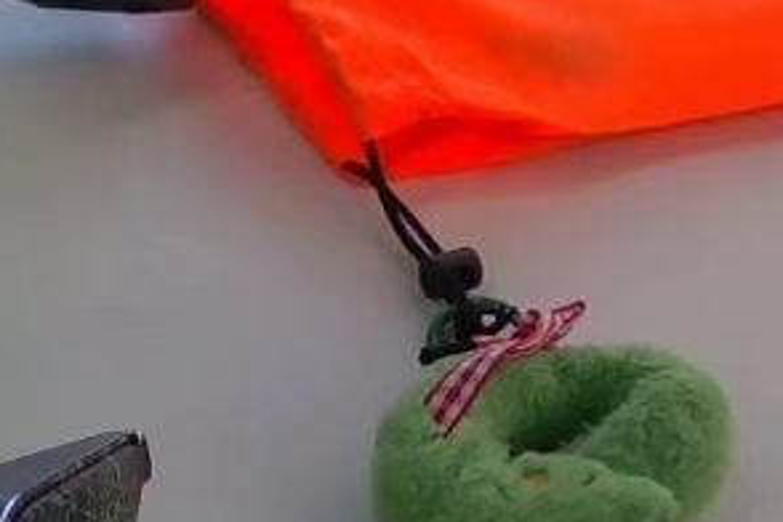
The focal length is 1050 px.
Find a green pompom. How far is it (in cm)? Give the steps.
Location: (576, 464)
Edge pixels: (372, 491), (728, 436)
Apparent size = √((728 - 372)² + (491 - 436)²) = 360 px
Physical size ≈ 6.4 cm
Distance = focal length × physical size / apparent size = 1050 × 6.4 / 360 = 18.7 cm
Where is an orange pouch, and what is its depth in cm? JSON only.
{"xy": [454, 17], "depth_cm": 28.0}
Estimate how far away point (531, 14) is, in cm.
28.6
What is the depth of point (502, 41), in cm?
28.0
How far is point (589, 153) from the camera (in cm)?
29.7
